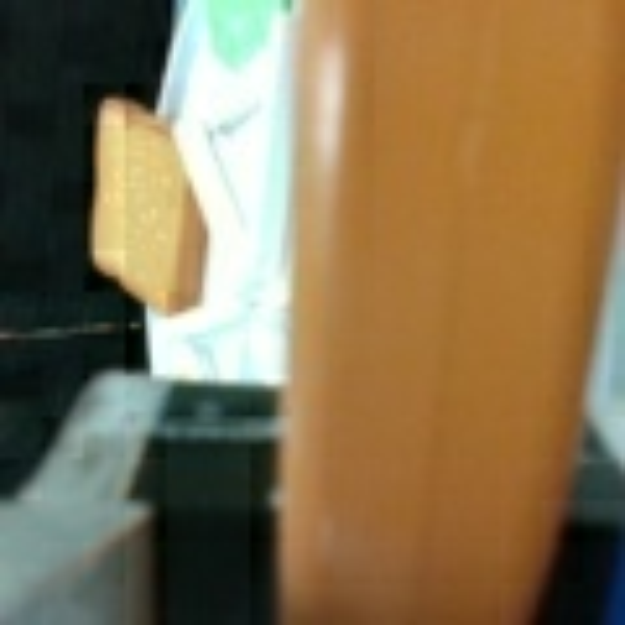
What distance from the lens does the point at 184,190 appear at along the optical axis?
32.8 cm

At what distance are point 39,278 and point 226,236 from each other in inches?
18.47

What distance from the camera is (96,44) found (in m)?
0.605

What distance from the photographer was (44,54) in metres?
0.598

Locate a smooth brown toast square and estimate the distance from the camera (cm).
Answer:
(148, 210), 35.1 cm

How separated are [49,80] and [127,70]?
58mm

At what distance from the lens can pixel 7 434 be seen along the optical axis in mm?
732

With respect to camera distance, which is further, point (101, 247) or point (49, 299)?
point (49, 299)

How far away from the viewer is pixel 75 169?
2.127 ft

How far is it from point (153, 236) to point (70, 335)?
1.372 feet

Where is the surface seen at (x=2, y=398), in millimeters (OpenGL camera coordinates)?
(-303, -55, -721)

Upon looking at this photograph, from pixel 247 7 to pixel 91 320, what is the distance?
0.498 metres

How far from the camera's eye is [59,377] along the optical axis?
0.737 meters

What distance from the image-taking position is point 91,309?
2.380 feet

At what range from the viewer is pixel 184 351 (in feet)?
1.154

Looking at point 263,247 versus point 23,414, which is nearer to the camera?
point 263,247

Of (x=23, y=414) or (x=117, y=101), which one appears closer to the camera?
(x=117, y=101)

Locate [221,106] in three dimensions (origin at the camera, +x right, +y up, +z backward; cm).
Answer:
(-4.4, 8.8, -30.2)
